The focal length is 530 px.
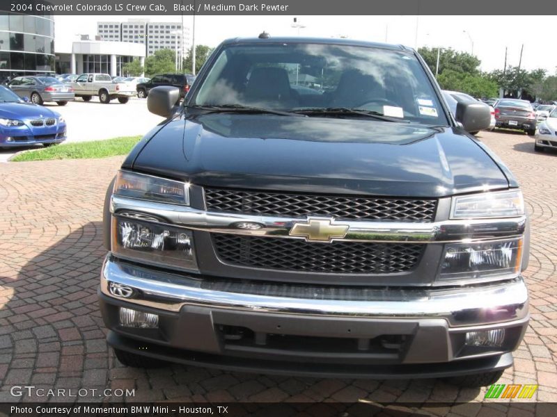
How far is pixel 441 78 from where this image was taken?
55.5m

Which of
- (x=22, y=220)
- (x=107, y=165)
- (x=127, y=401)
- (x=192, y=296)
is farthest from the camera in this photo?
(x=107, y=165)

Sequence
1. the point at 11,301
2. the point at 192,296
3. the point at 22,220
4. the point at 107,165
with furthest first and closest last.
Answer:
the point at 107,165 > the point at 22,220 > the point at 11,301 > the point at 192,296

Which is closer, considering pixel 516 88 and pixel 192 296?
pixel 192 296

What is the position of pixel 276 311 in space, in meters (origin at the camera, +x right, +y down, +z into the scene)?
(-0.01, 0.44, 2.25)

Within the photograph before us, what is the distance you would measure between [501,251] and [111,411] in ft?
6.84

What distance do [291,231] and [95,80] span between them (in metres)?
32.8

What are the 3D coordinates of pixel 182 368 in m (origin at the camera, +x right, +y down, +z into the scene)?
(-0.57, 0.95, 3.16)

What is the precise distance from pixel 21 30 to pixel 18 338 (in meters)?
42.6

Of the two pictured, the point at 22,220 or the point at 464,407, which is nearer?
the point at 464,407

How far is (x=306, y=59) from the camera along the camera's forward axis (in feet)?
13.0

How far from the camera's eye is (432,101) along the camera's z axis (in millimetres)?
3709

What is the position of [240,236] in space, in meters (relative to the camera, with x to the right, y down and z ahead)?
(-0.17, 0.13, 2.40)

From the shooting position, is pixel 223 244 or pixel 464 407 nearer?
pixel 223 244

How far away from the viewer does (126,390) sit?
2.89m

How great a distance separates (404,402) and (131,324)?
1544mm

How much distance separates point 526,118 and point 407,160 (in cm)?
2186

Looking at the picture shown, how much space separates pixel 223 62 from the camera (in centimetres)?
402

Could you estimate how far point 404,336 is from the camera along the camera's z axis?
231cm

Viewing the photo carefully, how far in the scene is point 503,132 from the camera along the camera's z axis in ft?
78.4

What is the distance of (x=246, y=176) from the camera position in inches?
93.3

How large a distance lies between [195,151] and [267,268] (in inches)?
27.3

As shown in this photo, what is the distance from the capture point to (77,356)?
10.6 feet
